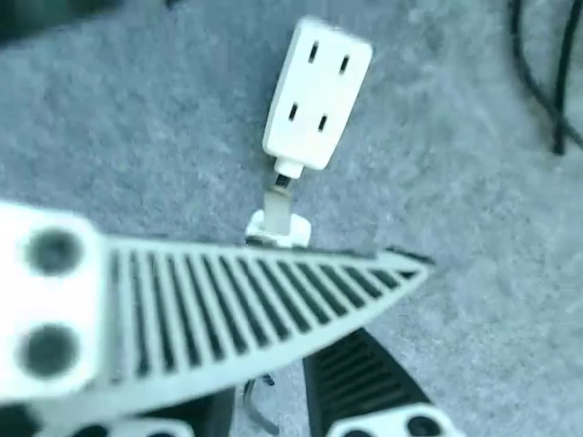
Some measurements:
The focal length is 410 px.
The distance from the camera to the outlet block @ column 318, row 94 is 15 cm.
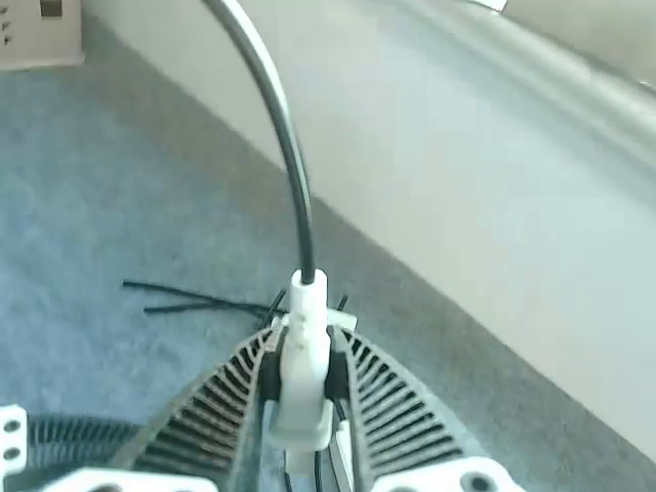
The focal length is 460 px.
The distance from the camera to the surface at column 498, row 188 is 46 cm.
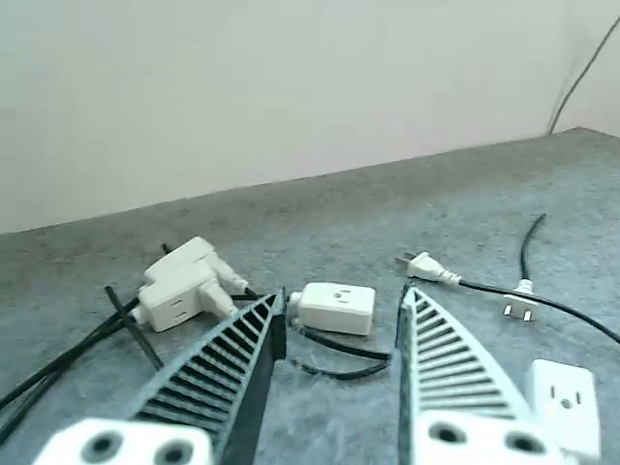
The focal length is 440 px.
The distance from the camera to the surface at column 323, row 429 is 24 cm.
